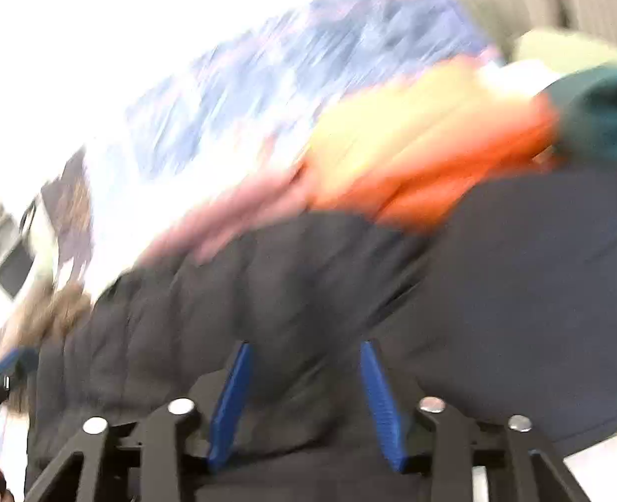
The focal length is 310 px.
**Question:** Roughly how far is pixel (x=152, y=154) from pixel (x=463, y=55) in the actual scene? (Unit: centimetres)
**Answer:** 106.1 cm

**Question:** Roughly how far is pixel (x=330, y=279) from pixel (x=350, y=182) in the actual scene? (Unit: centimetres)
**Answer:** 8.2 cm

**Question:** Roughly how far is pixel (x=382, y=127) from pixel (x=55, y=235) in the actual scene? (Unit: centimetres)
**Answer:** 146.7 cm

**Question:** How far is pixel (x=350, y=182) from me, looking through this camera? (Unit: centimetres)
**Answer:** 24.2 cm

**Question:** What's the depth of pixel (x=463, y=55) in this frame? (Unit: centimetres)
**Answer:** 71.4 cm

**Question:** By how much does the camera's distance to pixel (x=55, y=235) exceed its distance to pixel (x=382, y=127)? (Unit: centimetres)
**Answer:** 79.7 cm

